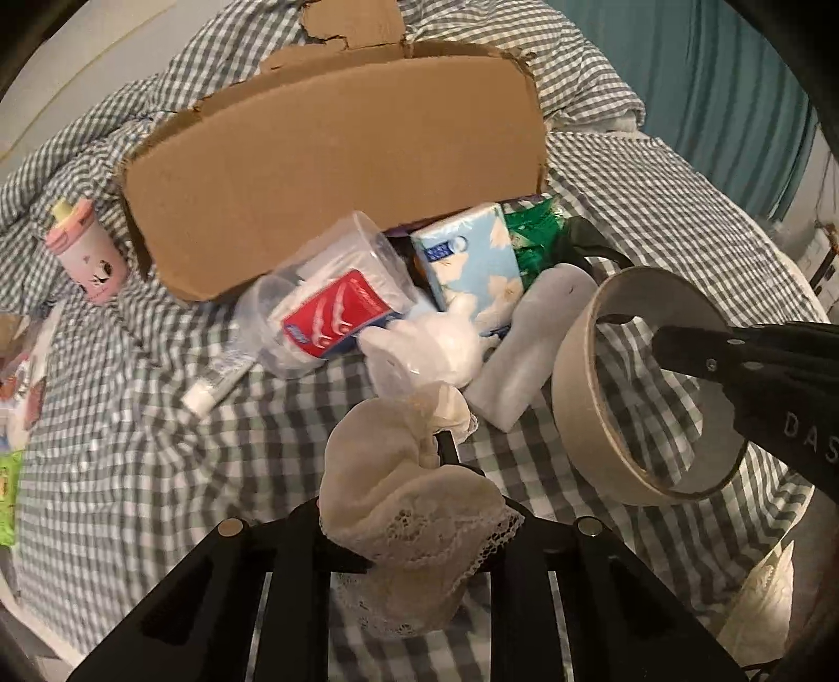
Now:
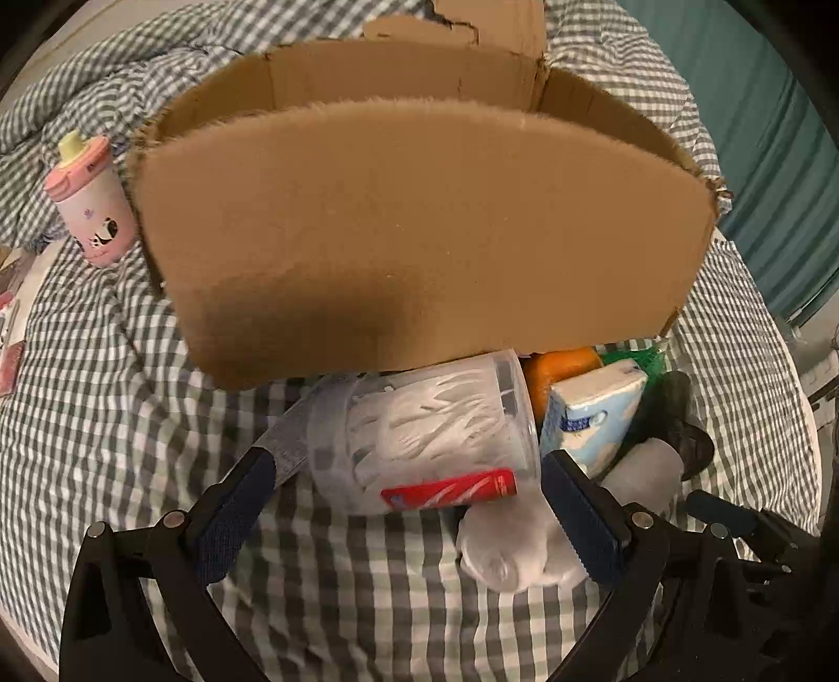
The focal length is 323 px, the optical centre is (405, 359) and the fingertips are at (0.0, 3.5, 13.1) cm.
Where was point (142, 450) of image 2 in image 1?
[140, 391]
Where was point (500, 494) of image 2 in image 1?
[368, 303]
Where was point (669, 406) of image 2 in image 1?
[569, 242]
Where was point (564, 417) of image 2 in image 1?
[423, 249]
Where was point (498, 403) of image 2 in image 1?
[353, 239]
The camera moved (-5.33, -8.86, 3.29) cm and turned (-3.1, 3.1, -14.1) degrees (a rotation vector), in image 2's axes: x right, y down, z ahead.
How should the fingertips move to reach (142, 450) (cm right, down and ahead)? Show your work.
Match in image 1: (140, 391)
Lens distortion: too large to triangulate
Depth by eye ≈ 13.6 cm
Right of the camera ≈ -15.3 cm
Down from the camera ≈ 5.3 cm
Offset = (right, down, depth) − fingertips = (-15.3, 5.3, 13.6) − (0.0, 3.5, 13.1) = (-15.3, 1.8, 0.5) cm
Between the fingers? no
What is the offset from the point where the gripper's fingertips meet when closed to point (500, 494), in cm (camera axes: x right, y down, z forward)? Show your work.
Match in image 1: (368, 303)
Lens distortion: small
With the camera's turn undone = (368, 303) rotated by (3.1, -3.1, 14.1) degrees = (367, 275)
Disparity in y = 275 − 494 = -219 px
Pixels from centre = 275 − 359 = -84 px
Depth = (focal length × move down − pixels from centre × move ahead) / disparity = (323 × (-8.86) − (-84) × 3.29) / (-219) = (-2861.78 − (-276.36)) / (-219) = -2585.42 / (-219) = 11.8 cm
Right of the camera ≈ 3.8 cm
Down from the camera ≈ 5.4 cm
Offset = (right, down, depth) − fingertips = (3.8, 5.4, 11.8) − (0.0, 3.5, 13.1) = (3.8, 1.9, -1.3) cm
Between the fingers? maybe
